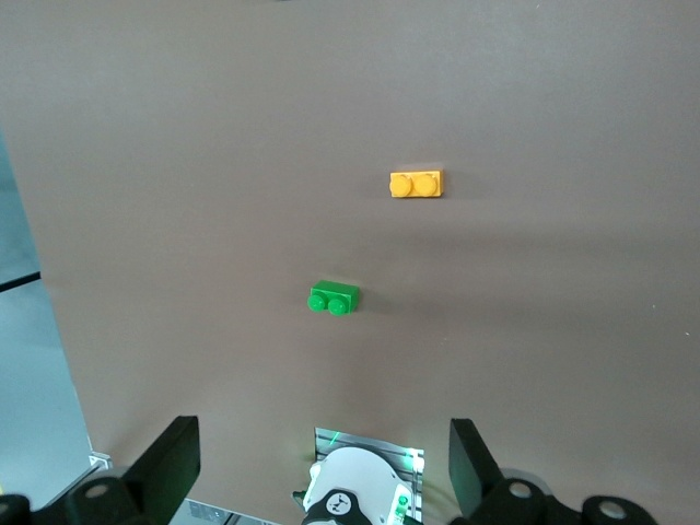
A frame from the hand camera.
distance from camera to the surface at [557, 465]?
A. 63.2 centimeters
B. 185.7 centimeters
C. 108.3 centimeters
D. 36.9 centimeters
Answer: A.
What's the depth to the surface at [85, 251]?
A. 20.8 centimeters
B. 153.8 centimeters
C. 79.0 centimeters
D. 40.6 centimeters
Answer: C.
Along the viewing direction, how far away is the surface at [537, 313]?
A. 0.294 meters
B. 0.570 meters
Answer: B.
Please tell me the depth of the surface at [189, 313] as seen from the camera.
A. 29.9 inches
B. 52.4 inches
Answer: A.
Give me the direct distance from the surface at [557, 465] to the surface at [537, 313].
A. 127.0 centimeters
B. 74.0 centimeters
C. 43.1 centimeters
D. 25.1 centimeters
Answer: D.
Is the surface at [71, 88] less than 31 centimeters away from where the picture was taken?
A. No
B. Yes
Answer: A.
